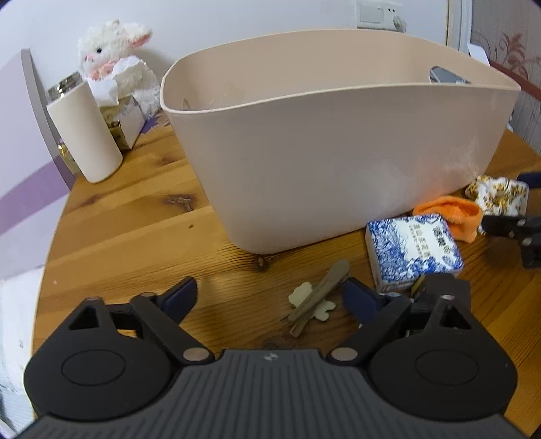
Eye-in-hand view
- How far back from point (387,72) is point (59,193) along the optical axis?
- Looks like 163 mm.
- Work out how far point (296,133) is from the camera's viewpoint.
- I'd estimate 99 mm.
- State how much farther from the camera point (165,223) is than point (462,132).
- Approximately 98 mm.
- camera to point (332,318) distance pls
- Maybe 145 mm.
